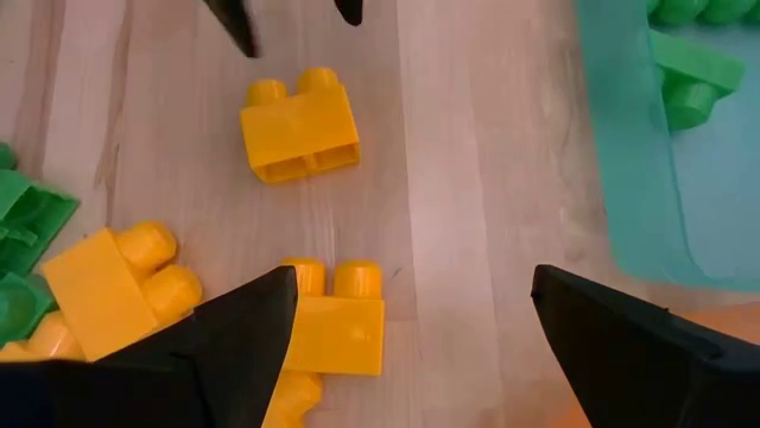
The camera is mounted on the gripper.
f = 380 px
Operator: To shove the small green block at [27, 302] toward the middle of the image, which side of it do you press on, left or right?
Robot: left
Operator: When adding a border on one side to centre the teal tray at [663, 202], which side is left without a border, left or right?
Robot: left
